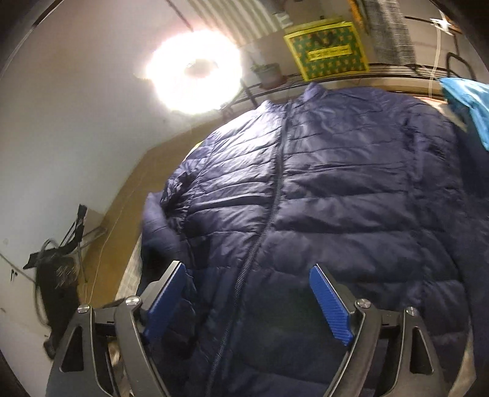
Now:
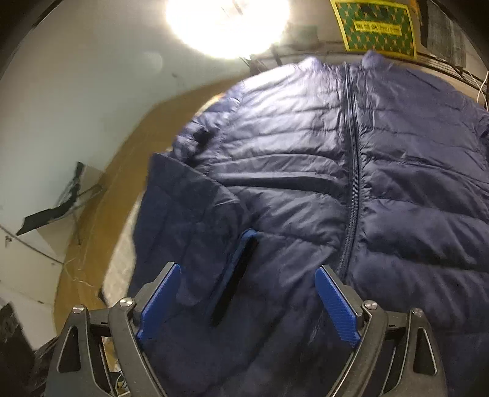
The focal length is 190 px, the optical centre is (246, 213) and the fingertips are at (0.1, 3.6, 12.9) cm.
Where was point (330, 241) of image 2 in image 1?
[253, 229]
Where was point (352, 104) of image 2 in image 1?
[285, 138]
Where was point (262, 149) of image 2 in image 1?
[222, 183]
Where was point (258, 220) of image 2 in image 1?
[214, 226]
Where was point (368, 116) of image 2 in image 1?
[293, 145]
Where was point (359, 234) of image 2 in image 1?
[271, 222]
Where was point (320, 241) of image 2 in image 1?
[247, 230]
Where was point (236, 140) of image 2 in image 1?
[209, 179]
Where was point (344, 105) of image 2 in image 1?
[279, 140]
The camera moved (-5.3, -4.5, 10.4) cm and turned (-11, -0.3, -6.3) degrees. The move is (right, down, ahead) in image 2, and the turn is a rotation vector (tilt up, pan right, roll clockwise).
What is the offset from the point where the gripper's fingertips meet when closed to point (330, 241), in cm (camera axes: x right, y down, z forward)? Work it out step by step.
Same point in image 1: (253, 229)
Lens distortion: too large to triangulate
Estimated depth ≈ 12.9 cm
Right of the camera ≈ 6.2 cm
Down from the camera ≈ 2.1 cm
Offset = (right, down, depth) - fingertips = (6.2, 2.1, 12.9) - (0.1, 3.6, 12.9) = (6.1, -1.5, 0.0) cm
Between the fingers? no
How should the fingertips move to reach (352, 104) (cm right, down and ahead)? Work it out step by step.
Same point in image 1: (285, 138)
Lens distortion: too large to triangulate
Estimated depth ≈ 20.8 cm
Right of the camera ≈ 15.4 cm
Down from the camera ≈ -15.8 cm
Offset = (right, down, depth) - fingertips = (15.4, -15.8, 20.8) - (0.1, 3.6, 12.9) = (15.3, -19.4, 7.9) cm
Between the fingers? no
